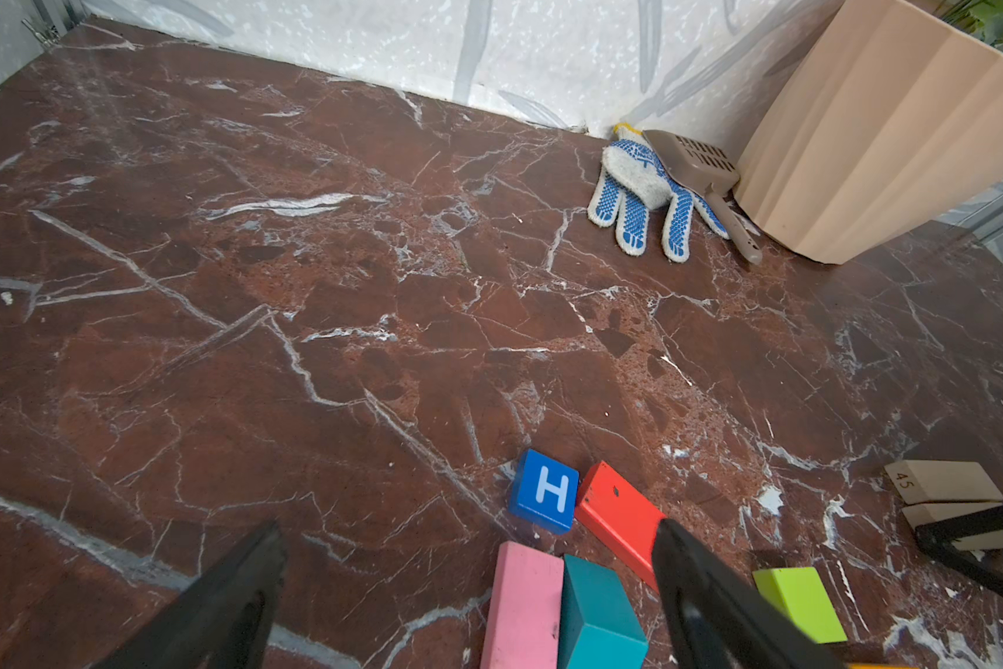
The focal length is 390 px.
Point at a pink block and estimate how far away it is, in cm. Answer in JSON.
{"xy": [521, 605], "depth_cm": 17.4}
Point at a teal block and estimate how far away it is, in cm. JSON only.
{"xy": [594, 617], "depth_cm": 16.8}
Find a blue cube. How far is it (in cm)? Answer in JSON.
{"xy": [544, 495], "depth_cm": 20.3}
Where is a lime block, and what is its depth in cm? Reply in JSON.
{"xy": [801, 602], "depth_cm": 20.4}
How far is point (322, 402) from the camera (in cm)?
21.7
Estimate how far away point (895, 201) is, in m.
0.344
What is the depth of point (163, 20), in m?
0.399
